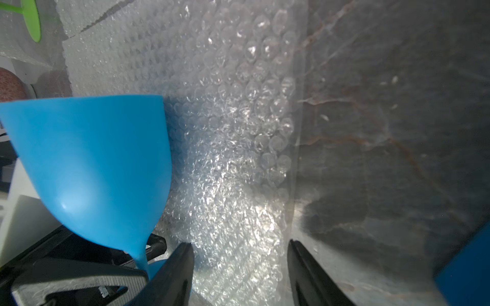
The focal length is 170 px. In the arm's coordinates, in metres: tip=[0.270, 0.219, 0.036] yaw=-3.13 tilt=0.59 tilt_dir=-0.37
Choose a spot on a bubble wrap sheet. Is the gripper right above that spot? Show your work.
Bubble wrap sheet: pixel (213, 54)
Going straight down, the gripper lands at: (263, 220)
Error right in the picture ≈ -0.038 m
Error up in the picture ≈ 0.101 m
Picture right, in the arm's axes = (cos(yaw), sin(yaw)) = (cos(-3.13), sin(-3.13)) = (-1.000, -0.012)
Picture up, in the arm's axes = (-sin(yaw), cos(yaw)) = (0.012, -1.000)
Move = error right * picture right + error up * picture up = -0.038 * (-1.000, -0.012) + 0.101 * (0.012, -1.000) = (0.039, -0.101) m
Target = tip + move = (0.270, 0.219) + (0.039, -0.101) = (0.309, 0.118) m
Distance to move = sqrt(0.039^2 + (-0.101)^2) = 0.108 m
Lined up (within 0.02 m)? 0.108 >= 0.02, so no
